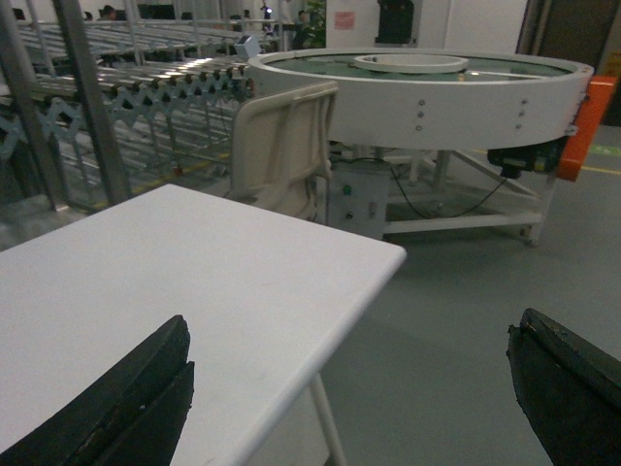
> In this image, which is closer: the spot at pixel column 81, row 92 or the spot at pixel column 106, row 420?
the spot at pixel column 106, row 420
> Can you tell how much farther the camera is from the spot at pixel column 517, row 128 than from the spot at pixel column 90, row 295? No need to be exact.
101 centimetres
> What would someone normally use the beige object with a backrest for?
Sitting on
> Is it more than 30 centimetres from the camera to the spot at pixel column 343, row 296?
yes
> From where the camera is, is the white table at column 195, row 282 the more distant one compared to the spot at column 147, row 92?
no
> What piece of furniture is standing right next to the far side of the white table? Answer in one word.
Chair
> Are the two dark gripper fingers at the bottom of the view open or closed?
Open
